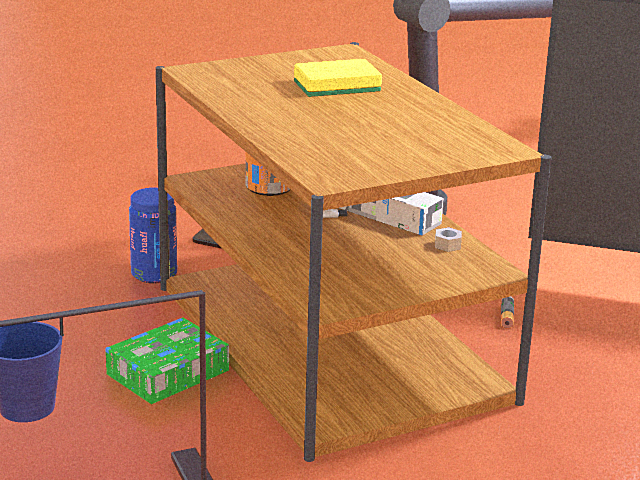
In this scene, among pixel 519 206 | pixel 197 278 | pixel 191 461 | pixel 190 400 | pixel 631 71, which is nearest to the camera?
pixel 191 461

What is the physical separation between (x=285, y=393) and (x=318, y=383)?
48 millimetres

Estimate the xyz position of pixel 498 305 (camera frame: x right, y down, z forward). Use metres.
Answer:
(0.256, 0.094, 1.947)

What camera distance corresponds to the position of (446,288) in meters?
1.61

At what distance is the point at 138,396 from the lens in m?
1.70

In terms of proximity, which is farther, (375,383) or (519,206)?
(519,206)

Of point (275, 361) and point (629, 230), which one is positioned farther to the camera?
point (629, 230)

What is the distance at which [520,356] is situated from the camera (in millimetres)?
1677

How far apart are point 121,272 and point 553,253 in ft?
2.18

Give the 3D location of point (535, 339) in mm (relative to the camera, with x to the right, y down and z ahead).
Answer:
(295, 136, 1861)

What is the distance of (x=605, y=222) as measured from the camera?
1936mm

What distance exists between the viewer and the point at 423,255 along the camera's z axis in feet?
5.53

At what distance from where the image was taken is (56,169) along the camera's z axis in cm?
235.4

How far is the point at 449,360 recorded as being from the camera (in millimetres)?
1767

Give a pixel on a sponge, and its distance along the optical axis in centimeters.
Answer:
(337, 77), 173.1 centimeters

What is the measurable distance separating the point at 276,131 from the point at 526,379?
439 mm

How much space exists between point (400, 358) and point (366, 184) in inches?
14.38

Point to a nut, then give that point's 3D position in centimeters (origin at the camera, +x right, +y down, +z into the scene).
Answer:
(448, 239), at (16.0, -0.1, 168.9)

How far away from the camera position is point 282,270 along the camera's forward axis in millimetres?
1636
